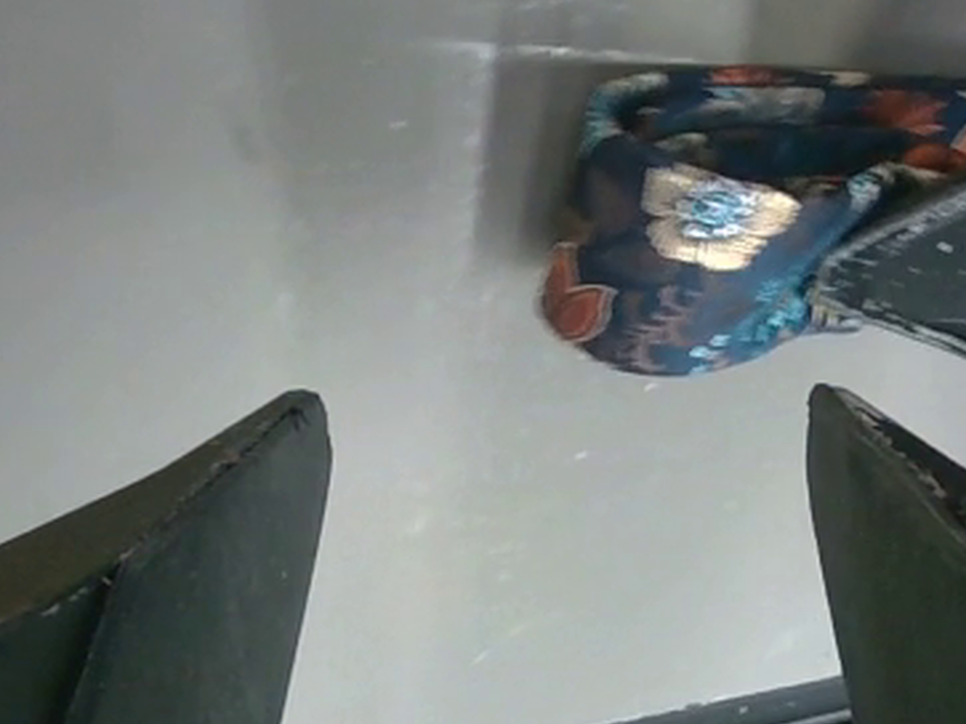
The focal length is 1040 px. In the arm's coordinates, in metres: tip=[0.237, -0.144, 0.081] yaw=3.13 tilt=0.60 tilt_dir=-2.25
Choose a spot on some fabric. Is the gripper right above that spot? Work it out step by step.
Fabric: at (722, 182)
Where the gripper would land: (433, 247)
Error right in the picture ~ 0.042 m
Error up in the picture ~ 0.019 m
Picture right, in the arm's axes = (cos(yaw), sin(yaw)) = (cos(3.13), sin(3.13)) = (-1.000, 0.012)
Picture up, in the arm's axes = (-sin(yaw), cos(yaw)) = (-0.012, -1.000)
Move = error right * picture right + error up * picture up = 0.042 * (-1.000, 0.012) + 0.019 * (-0.012, -1.000) = (-0.042, -0.018) m
Target = tip + move = (0.237, -0.144) + (-0.042, -0.018) = (0.195, -0.162) m
Length of the move = sqrt((-0.042)**2 + (-0.018)**2) = 0.046 m
Lined up (within 0.02 m)? 0.046 >= 0.02, so no
